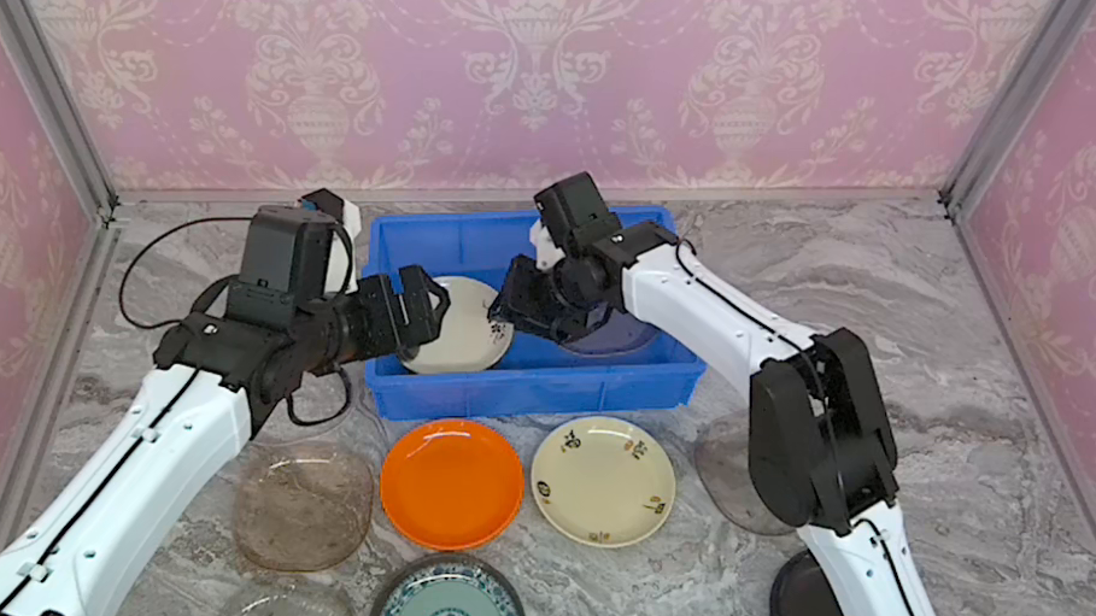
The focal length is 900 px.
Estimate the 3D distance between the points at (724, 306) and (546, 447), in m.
0.334
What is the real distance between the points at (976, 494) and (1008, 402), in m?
0.136
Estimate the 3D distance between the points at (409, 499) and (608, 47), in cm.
57.9
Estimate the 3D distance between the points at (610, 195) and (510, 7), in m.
0.329
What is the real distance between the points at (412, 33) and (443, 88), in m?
0.087
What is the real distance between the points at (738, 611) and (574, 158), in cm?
61.7
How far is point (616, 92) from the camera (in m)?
1.138
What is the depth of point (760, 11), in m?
1.048
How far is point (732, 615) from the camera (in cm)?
87.4
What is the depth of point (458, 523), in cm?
92.6
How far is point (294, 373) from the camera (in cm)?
62.2
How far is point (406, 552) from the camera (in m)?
0.916
